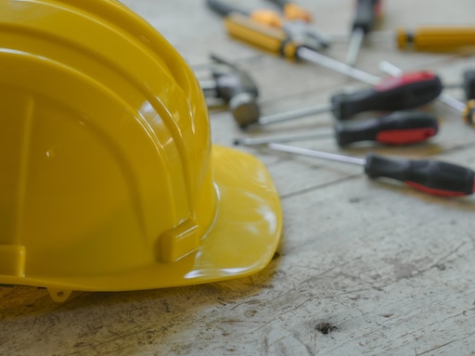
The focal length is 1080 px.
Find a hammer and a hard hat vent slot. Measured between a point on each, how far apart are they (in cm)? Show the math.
Hammer: pixel (234, 92), depth ≈ 103.5 cm
Hard hat vent slot: pixel (179, 241), depth ≈ 82.0 cm
Difference across the image ≈ 13.1 cm
Depth difference = 103.5 - 82.0 = 21.5 cm
Distance = √(difference across the image² + depth difference²) = √(13.1² + 21.5²) = 25.2 cm
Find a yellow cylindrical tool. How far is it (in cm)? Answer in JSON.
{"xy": [440, 38], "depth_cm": 115.9}
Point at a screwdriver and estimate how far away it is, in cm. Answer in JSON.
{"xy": [404, 171], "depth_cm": 93.1}
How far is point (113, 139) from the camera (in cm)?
77.2
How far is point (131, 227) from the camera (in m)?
0.80
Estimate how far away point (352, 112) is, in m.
1.03
